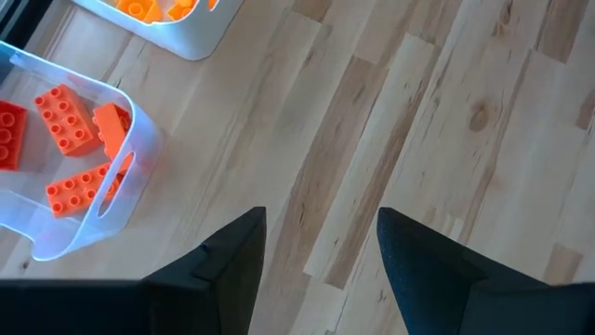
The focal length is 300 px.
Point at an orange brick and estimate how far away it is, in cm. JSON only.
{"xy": [60, 107], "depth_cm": 27.7}
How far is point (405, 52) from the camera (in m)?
0.322
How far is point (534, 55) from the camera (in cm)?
32.6
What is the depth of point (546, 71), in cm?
32.4
